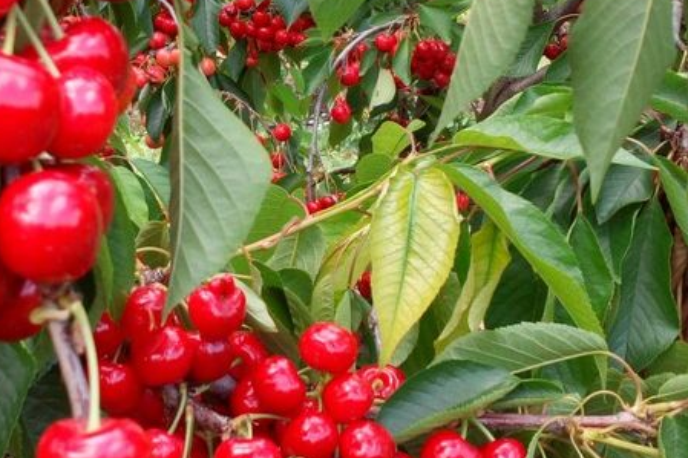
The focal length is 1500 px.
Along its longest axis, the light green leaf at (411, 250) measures 3.0 inches.
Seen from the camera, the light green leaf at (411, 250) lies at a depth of 22.6 inches.
